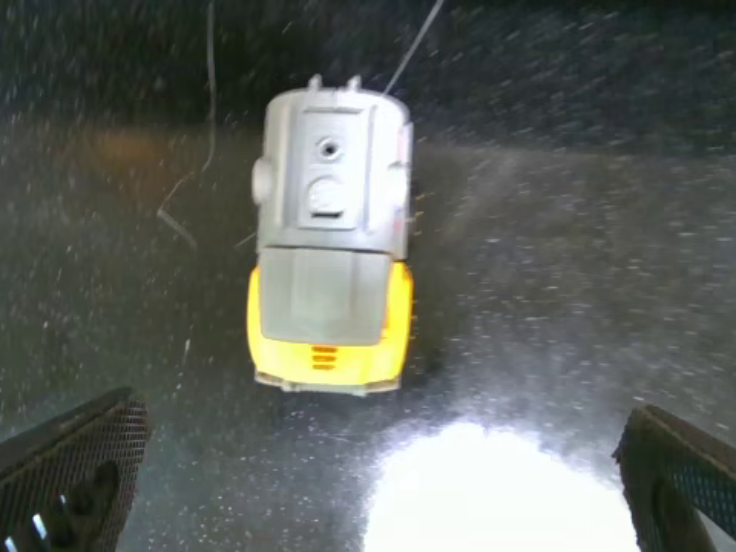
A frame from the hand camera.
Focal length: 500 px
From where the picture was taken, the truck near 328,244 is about 14.7 centimeters away.
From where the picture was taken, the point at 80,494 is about 8.1 centimeters away.
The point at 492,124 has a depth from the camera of 23.1 centimeters.
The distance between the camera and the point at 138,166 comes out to 22.3 centimeters.
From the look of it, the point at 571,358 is 21.8 centimeters from the camera.
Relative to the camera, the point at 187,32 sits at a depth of 23.3 centimeters.
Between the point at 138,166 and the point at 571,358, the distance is 21.1 centimeters.
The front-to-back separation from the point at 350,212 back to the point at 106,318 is 6.6 centimeters.
